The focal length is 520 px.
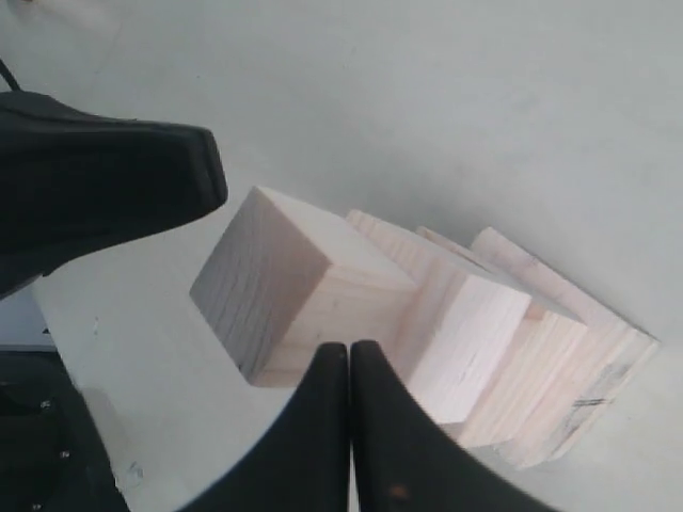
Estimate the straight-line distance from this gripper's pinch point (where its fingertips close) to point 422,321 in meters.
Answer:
0.04

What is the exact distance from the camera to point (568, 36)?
1.121 ft

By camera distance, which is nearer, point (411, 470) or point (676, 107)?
point (411, 470)

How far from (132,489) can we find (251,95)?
39.7cm

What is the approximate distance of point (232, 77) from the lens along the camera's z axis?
1.831 ft

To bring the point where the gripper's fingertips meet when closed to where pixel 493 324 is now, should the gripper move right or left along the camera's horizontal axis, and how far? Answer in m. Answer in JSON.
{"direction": "right", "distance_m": 0.047}

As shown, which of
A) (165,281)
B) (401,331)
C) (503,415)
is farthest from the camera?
(165,281)

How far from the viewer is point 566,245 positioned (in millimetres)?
313

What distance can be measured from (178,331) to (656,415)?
0.40 meters

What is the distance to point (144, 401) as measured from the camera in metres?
0.52

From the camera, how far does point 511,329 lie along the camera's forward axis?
17.5cm

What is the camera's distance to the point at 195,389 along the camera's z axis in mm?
483

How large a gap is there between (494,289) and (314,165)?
31.3 cm

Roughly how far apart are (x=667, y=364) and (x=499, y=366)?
5.72 inches

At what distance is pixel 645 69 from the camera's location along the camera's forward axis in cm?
30.9

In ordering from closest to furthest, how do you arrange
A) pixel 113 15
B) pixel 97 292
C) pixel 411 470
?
1. pixel 411 470
2. pixel 97 292
3. pixel 113 15

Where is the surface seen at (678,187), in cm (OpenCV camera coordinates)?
(18.2, -2.6, 28.5)

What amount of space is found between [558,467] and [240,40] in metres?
0.49

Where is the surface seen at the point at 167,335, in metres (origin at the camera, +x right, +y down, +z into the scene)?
(-0.172, 0.099, 0.527)

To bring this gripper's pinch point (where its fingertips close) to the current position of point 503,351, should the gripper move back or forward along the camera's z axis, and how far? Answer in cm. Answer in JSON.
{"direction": "forward", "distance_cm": 5.7}

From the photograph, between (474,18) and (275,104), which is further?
(275,104)

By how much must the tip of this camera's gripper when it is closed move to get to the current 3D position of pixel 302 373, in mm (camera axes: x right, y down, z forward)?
(-11, 1, 12)

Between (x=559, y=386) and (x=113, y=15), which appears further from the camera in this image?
(x=113, y=15)

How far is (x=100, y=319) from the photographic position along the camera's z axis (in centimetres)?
60.8

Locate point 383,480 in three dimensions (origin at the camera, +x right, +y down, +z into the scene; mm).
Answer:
(6, 31, 67)

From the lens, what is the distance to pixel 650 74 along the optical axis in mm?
306

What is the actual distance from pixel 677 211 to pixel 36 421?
0.58m
